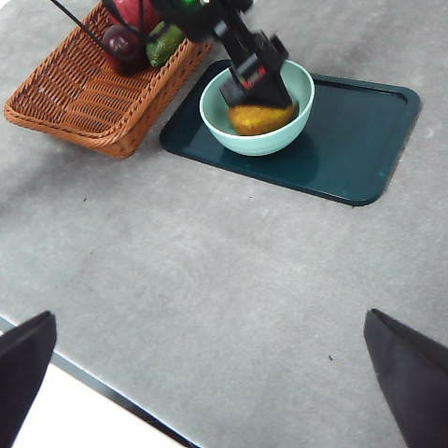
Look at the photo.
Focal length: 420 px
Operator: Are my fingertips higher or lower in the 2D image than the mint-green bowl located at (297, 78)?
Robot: Lower
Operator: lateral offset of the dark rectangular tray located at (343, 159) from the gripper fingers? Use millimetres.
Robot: Right 138 millimetres
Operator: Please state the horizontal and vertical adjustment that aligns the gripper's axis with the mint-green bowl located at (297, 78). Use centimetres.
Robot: Right 9.2 centimetres and up 5.3 centimetres
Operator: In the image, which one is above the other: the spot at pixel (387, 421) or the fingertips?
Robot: The fingertips
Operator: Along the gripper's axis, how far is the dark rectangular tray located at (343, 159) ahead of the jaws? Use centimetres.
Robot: 32.9 centimetres
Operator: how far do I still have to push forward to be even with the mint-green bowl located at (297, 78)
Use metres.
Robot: 0.368 metres
